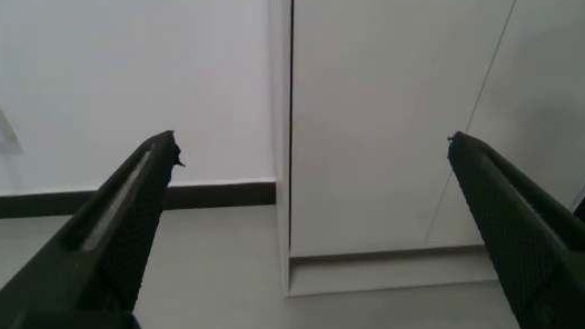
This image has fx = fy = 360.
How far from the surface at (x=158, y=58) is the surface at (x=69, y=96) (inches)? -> Approximately 5.7 in
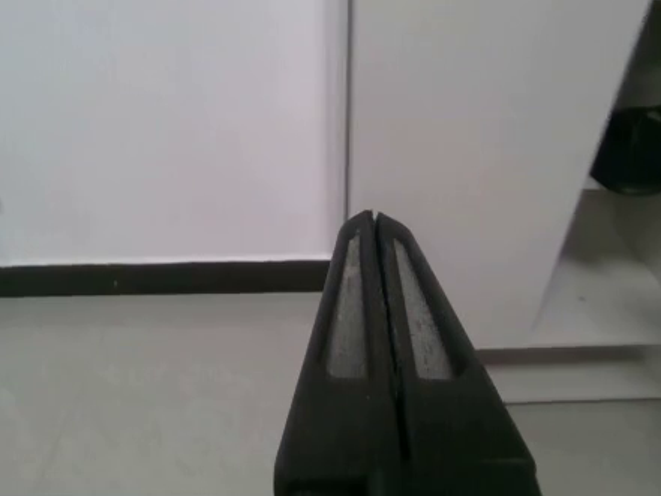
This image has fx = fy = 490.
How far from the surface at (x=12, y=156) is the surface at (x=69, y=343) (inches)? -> Approximately 9.1 in
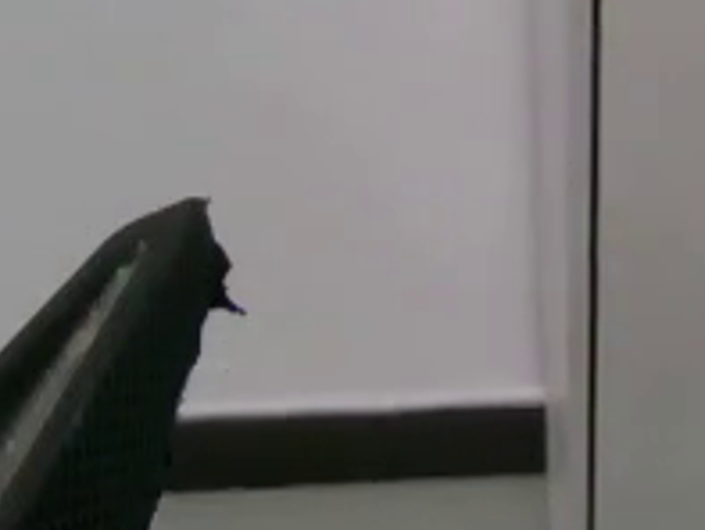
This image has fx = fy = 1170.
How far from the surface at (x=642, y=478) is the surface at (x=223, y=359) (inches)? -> Approximately 11.1 in
